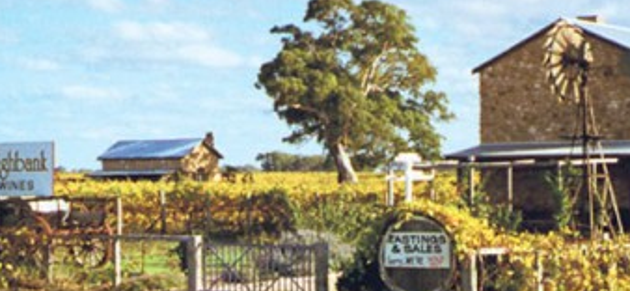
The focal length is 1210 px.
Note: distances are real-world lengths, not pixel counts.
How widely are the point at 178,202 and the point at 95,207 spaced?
37.7 ft

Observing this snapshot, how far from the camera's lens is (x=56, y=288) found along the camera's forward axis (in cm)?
2218

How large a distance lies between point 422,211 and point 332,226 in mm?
15119

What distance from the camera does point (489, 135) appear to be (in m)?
40.9

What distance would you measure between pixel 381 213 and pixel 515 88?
21.8m

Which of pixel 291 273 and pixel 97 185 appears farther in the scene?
pixel 97 185

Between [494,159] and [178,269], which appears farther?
[494,159]

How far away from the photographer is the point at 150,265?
89.1ft

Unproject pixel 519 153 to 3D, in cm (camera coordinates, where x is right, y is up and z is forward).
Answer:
(631, -26, 3716)

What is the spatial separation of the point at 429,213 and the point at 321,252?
72.7 inches

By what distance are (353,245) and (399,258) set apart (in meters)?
6.26

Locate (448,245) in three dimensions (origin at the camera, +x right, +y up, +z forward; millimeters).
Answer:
(2027, -1517, 18326)

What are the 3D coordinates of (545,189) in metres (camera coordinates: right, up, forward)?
(7.23, -1.38, 37.76)

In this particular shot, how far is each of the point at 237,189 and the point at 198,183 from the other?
1533 millimetres

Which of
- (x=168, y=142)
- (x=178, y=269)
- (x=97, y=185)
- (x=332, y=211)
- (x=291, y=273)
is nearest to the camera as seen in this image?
(x=291, y=273)

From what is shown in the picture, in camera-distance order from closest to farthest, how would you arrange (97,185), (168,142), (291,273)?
(291,273) → (97,185) → (168,142)

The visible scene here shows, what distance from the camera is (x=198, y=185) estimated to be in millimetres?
40879

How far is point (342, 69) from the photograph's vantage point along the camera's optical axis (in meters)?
61.3

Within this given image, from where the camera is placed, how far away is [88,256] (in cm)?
2488

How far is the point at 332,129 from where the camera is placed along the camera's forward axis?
5956 cm

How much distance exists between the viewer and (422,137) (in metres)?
62.6

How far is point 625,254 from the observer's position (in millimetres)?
19184
